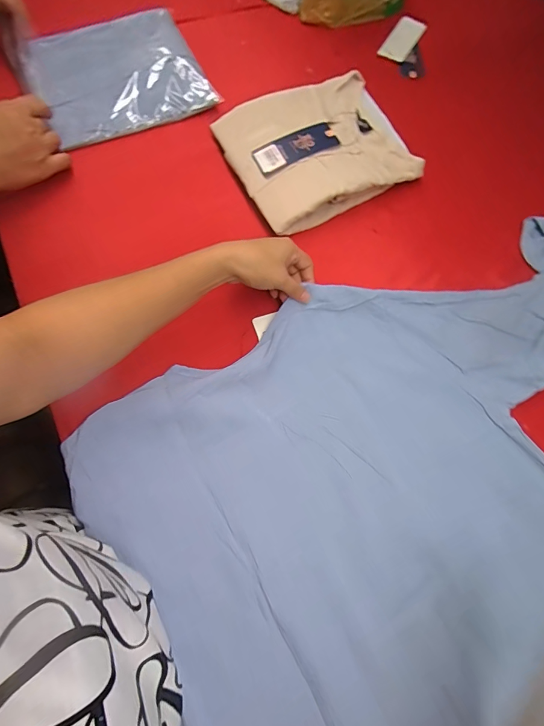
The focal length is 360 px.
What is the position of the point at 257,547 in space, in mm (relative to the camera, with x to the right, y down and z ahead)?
(-16, 201, 381)

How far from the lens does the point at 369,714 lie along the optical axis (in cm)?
33.4

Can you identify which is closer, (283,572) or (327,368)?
(283,572)

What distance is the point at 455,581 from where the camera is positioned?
369 millimetres

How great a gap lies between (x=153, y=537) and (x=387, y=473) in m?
0.266

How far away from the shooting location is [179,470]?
39.7cm

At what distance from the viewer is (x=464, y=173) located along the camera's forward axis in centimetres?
55.9

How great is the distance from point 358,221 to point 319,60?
1.085ft

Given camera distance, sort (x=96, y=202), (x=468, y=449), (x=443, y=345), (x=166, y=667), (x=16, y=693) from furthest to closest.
1. (x=96, y=202)
2. (x=443, y=345)
3. (x=468, y=449)
4. (x=166, y=667)
5. (x=16, y=693)

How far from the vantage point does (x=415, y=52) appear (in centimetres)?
63.6

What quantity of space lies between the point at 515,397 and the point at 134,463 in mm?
463

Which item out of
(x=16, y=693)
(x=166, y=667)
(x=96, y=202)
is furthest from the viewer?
(x=96, y=202)

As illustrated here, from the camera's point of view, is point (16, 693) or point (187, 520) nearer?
point (16, 693)

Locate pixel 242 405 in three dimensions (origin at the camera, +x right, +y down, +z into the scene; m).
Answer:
(-0.034, 0.050, 0.412)

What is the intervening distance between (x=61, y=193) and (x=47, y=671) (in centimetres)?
53.4

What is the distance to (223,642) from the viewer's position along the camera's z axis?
347mm

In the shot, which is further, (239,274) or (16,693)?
(239,274)

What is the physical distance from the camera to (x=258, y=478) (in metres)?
0.402

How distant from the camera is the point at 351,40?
643mm

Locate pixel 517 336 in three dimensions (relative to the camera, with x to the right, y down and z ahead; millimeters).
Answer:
(323, -34, 463)

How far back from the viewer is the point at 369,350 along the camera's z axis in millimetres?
455

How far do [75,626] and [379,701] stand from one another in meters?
0.311

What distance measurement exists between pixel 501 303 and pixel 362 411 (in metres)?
0.246
